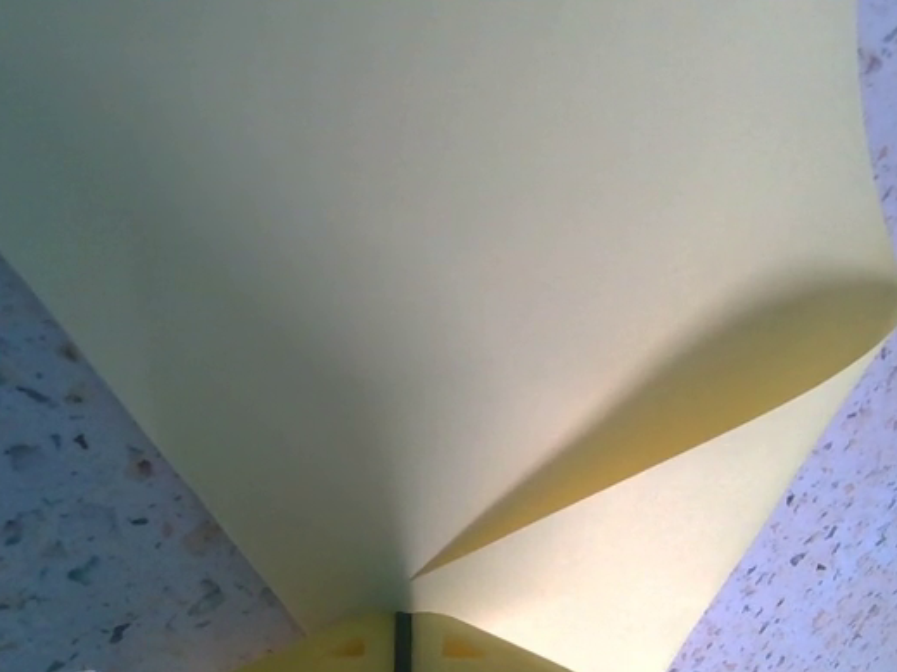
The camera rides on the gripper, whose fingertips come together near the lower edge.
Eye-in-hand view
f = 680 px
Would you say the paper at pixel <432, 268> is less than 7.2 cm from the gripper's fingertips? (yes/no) yes
